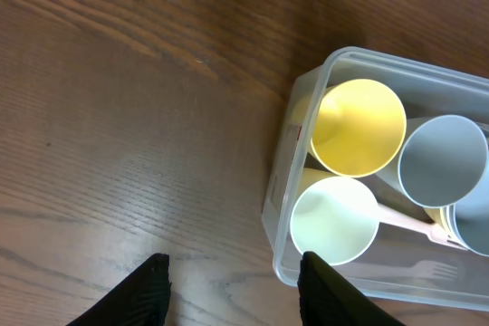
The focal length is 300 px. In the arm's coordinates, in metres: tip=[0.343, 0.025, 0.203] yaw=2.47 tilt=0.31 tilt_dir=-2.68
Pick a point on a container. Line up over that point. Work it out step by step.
Container: at (409, 270)
Where the gripper would land: (200, 159)
Gap right in the picture ≈ 0.256 m
Gap up in the picture ≈ -0.141 m
Picture right, in the arm's axes = (cos(yaw), sin(yaw)) = (cos(2.47), sin(2.47)) = (-0.783, 0.622)
Picture up, in the arm's axes = (-sin(yaw), cos(yaw)) = (-0.622, -0.783)
Move = gap right * picture right + gap up * picture up = 0.256 * (-0.783, 0.622) + (-0.141) * (-0.622, -0.783) = (-0.113, 0.270) m
Target = tip + move = (0.343, 0.025) + (-0.113, 0.270) = (0.230, 0.295) m
Distance to move = sqrt((-0.113)^2 + 0.270^2) = 0.293 m
Lined up to begin with (within 0.02 m)? 0.293 >= 0.02, so no
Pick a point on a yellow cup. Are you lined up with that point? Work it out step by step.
Yellow cup: at (361, 121)
Where the gripper would land: (200, 159)
Gap right in the picture ≈ 0.146 m
Gap up in the picture ≈ 0.042 m
Picture right, in the arm's axes = (cos(yaw), sin(yaw)) = (cos(2.47), sin(2.47)) = (-0.783, 0.622)
Picture up, in the arm's axes = (-sin(yaw), cos(yaw)) = (-0.622, -0.783)
Move = gap right * picture right + gap up * picture up = 0.146 * (-0.783, 0.622) + 0.042 * (-0.622, -0.783) = (-0.140, 0.058) m
Target = tip + move = (0.343, 0.025) + (-0.140, 0.058) = (0.203, 0.083) m
Distance to move = sqrt((-0.140)^2 + 0.058^2) = 0.152 m
Lined up (within 0.02 m)? 0.152 >= 0.02, so no
